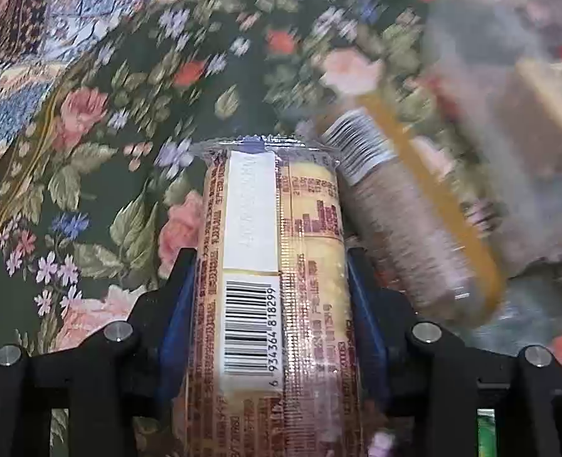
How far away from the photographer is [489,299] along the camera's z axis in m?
0.12

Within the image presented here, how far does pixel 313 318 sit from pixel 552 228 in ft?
0.32

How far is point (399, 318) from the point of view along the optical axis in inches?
3.62

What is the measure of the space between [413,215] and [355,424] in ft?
0.26

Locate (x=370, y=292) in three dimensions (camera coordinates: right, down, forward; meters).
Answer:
(0.024, 0.018, 0.102)

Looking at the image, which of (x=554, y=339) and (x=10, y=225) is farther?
(x=10, y=225)

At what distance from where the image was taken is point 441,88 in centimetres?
21.1

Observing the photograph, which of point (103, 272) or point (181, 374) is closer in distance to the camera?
point (181, 374)

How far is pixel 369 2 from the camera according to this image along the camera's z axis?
0.24 meters

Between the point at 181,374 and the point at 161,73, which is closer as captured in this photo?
the point at 181,374

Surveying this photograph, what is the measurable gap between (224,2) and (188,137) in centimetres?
11.6

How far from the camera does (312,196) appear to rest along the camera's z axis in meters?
0.12

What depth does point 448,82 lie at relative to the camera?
7.88 inches

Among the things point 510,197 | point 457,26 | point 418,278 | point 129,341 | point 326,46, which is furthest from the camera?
point 326,46

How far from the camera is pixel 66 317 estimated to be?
0.523 feet

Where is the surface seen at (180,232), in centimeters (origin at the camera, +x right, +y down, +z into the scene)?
(-4.4, 0.3, 16.8)

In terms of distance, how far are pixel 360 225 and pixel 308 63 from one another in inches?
4.50

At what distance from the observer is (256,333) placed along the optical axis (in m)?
0.10

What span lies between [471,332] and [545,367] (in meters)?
0.08

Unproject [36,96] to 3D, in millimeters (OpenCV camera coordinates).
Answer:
(-318, -157, 404)

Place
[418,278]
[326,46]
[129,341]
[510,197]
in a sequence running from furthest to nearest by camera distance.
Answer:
[326,46] > [510,197] > [418,278] > [129,341]

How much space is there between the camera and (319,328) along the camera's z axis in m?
0.10
